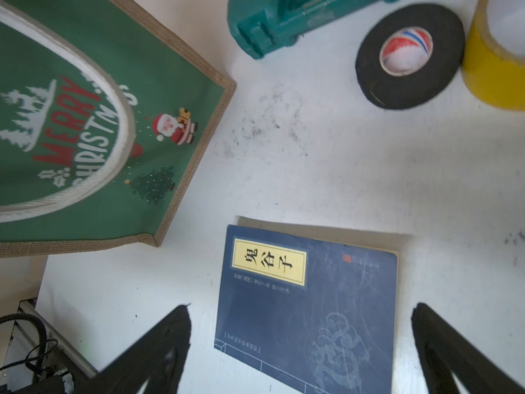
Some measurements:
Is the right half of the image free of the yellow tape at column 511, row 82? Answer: No.
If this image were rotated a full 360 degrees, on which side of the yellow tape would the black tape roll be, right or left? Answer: Left.
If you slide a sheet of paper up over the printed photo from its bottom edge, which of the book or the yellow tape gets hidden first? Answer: The book.
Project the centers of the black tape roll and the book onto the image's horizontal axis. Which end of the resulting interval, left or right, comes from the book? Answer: Left.
